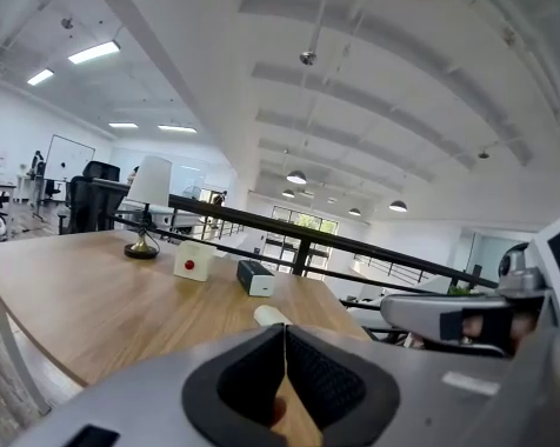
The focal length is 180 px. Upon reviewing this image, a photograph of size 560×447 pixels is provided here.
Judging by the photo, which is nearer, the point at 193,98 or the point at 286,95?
the point at 193,98

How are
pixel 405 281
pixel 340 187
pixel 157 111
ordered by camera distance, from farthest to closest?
pixel 340 187 → pixel 405 281 → pixel 157 111

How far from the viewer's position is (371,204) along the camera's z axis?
617.6 cm

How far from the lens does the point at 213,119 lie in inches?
95.44

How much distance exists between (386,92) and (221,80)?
2.731 metres

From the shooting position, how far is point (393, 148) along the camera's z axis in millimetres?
3811

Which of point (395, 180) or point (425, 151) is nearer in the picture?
point (425, 151)

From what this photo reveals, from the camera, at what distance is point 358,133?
12.424 feet

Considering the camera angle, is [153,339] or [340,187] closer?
[153,339]

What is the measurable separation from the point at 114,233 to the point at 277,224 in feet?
2.894

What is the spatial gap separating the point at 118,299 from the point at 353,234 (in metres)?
7.015

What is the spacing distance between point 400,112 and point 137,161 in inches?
270.95

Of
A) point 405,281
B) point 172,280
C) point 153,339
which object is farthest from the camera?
point 405,281

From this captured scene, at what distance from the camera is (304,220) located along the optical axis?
21.269 feet

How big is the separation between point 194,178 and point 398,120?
513.3 centimetres

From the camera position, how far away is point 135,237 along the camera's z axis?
0.779 meters

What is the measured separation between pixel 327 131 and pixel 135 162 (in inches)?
218.94

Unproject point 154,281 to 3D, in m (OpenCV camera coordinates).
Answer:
(-0.369, 0.166, 0.439)

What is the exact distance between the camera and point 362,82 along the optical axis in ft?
8.266

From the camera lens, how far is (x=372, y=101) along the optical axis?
9.321 feet

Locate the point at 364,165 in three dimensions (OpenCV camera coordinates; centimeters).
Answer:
(242.7, -171.7, 479.8)

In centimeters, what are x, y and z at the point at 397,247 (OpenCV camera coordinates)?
(378.0, 72.8, 509.3)

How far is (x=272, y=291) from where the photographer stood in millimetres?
567
